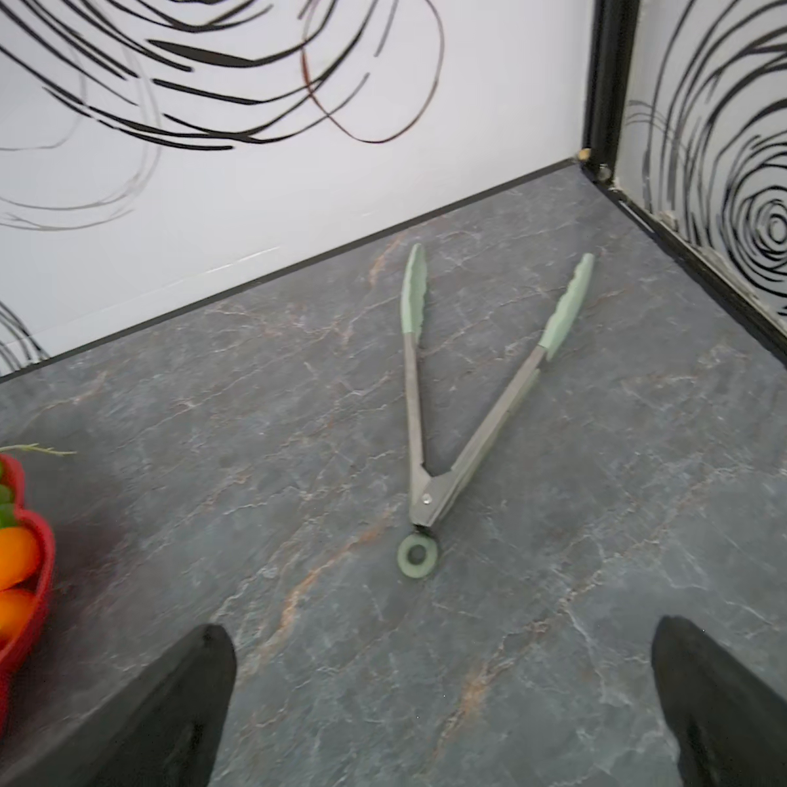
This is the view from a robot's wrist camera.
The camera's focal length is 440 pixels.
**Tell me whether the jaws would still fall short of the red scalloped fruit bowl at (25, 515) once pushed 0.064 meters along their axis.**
Yes.

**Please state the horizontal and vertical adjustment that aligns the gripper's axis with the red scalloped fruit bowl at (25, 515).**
Left 0.248 meters; down 0.089 meters.

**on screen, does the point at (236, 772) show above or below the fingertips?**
Below.

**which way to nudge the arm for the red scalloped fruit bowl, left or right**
Left.

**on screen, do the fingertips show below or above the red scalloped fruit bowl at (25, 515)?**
Below.

